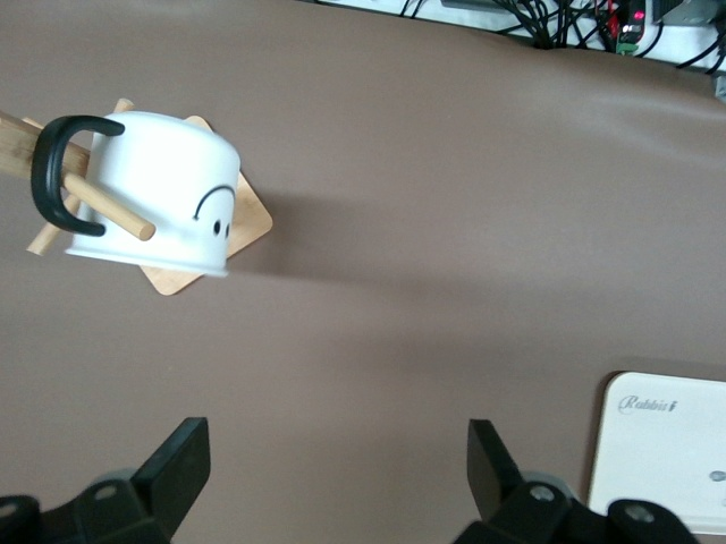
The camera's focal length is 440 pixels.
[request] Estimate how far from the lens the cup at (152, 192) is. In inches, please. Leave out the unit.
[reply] 9.7
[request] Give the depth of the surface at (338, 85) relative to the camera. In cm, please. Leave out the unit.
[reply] 54.1
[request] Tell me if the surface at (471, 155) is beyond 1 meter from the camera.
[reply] No
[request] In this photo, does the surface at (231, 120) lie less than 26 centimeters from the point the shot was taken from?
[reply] No
